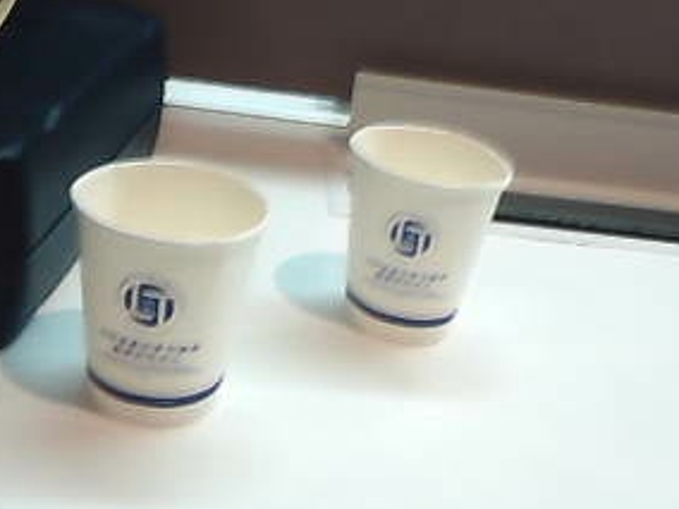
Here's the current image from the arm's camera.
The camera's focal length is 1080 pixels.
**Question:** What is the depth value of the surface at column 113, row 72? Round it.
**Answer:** 0.53 m

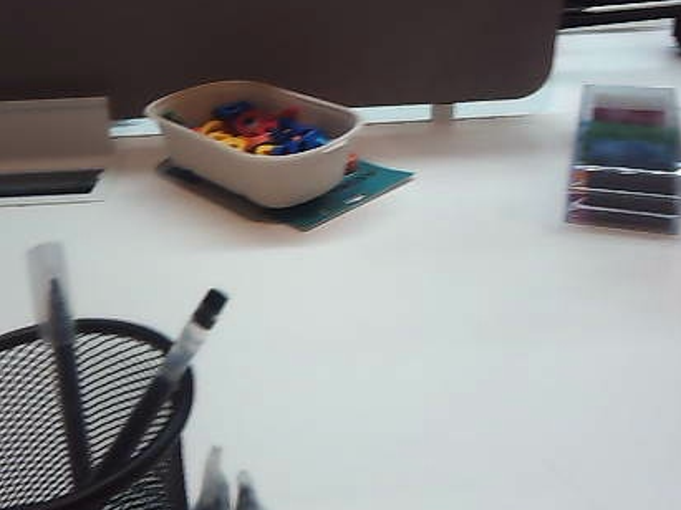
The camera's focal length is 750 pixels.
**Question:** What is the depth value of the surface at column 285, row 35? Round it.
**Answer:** 0.68 m

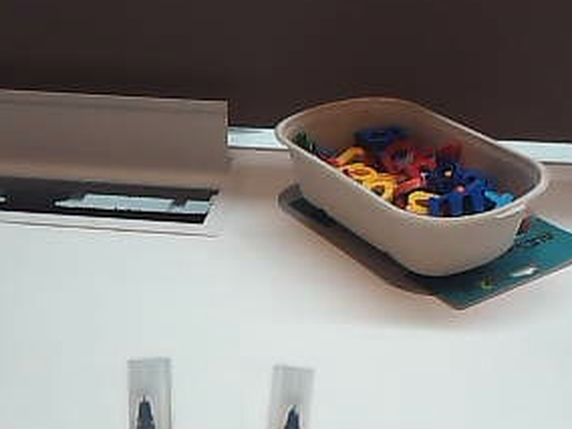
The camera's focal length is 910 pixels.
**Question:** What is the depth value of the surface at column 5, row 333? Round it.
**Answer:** 0.51 m

